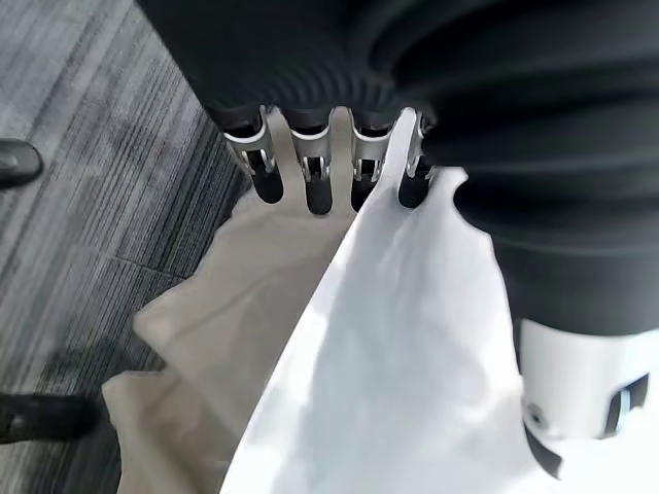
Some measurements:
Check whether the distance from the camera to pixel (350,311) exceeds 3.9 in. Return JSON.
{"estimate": true}
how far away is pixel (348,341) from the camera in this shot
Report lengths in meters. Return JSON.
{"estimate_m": 0.152}
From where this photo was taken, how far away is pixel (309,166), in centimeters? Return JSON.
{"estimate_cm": 13.2}
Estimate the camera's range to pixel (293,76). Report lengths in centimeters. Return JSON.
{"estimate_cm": 6.3}
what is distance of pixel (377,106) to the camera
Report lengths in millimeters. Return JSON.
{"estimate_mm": 67}
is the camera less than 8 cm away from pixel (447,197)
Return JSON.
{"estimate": false}
